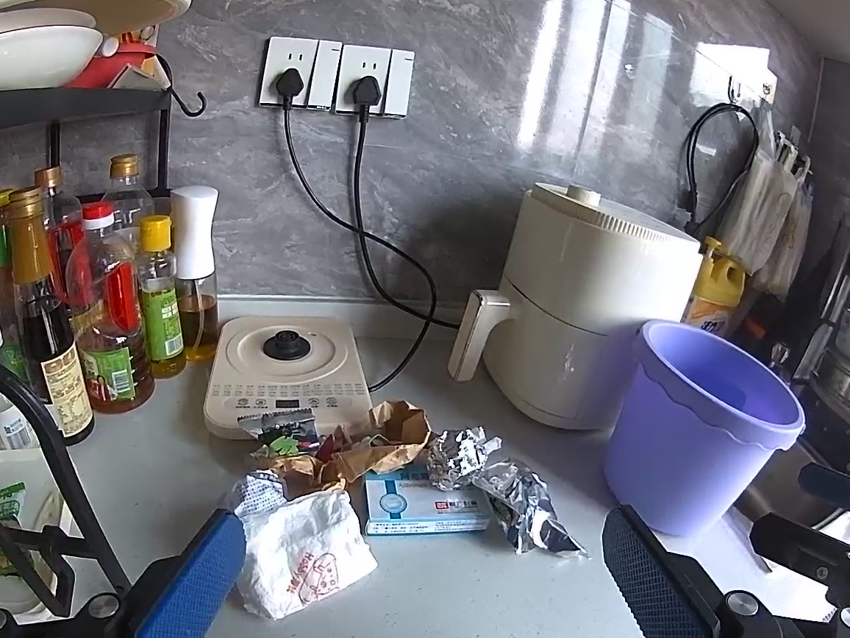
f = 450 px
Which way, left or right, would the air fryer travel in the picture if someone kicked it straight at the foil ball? Left.
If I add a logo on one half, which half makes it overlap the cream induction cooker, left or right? Left.
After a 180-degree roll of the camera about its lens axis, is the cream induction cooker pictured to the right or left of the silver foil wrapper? Right.
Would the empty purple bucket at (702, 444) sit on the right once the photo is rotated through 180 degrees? No.
